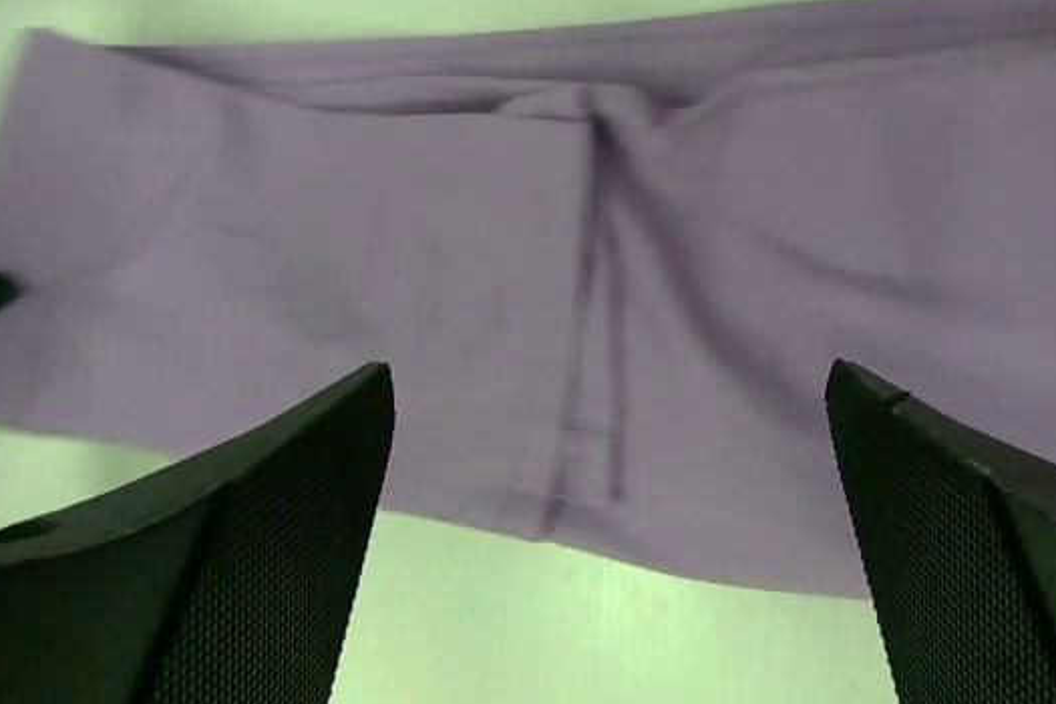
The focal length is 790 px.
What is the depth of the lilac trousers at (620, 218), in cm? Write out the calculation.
Physical span ~ 25.2 cm
Endpoints: (610, 25), (639, 563)
Span in pixels = sqrt((639 - 610)**2 + (563 - 25)**2) = 539 px
Depth = focal length * physical span / span in pixels = 790 * 25.2 / 539 = 36.9 cm
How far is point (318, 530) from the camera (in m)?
0.112
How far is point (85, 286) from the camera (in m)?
0.445
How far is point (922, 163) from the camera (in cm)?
32.2
